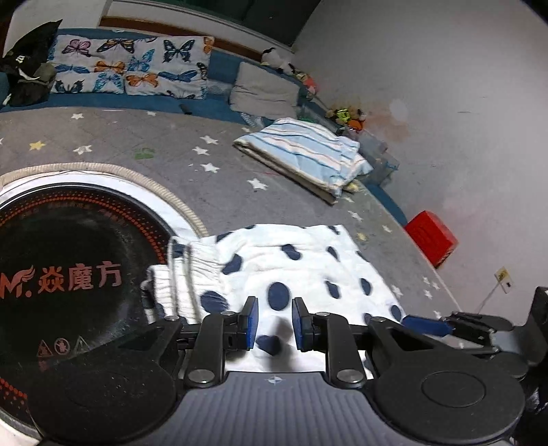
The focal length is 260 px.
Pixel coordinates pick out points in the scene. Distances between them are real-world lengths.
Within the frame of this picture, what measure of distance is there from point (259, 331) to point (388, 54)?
2.340 meters

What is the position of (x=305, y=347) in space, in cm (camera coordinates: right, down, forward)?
(1.3, 4.7, 10.6)

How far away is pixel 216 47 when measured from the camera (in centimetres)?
165.5

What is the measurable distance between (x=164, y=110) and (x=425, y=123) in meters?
1.713

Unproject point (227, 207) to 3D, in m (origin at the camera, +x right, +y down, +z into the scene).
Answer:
(-0.055, -0.039, 0.287)

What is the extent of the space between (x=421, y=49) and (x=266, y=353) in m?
2.269

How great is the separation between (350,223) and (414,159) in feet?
5.135

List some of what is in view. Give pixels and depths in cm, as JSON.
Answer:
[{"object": "red box", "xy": [432, 240], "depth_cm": 123.6}, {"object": "grey star-patterned table", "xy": [171, 151], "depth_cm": 31.3}, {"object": "folded blue-striped blanket", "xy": [305, 154], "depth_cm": 41.5}, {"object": "round black cooktop", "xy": [69, 261], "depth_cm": 15.1}]

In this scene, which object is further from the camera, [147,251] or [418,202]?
[418,202]

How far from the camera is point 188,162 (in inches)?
12.33

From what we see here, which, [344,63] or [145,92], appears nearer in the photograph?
[145,92]

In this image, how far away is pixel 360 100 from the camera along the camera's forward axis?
1.847m

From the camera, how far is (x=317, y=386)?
57 mm

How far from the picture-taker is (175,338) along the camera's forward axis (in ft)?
0.277

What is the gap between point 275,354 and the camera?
0.141 meters

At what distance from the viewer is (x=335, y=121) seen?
6.177ft

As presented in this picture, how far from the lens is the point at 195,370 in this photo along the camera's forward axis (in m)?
0.061

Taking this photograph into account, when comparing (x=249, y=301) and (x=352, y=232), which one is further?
(x=352, y=232)
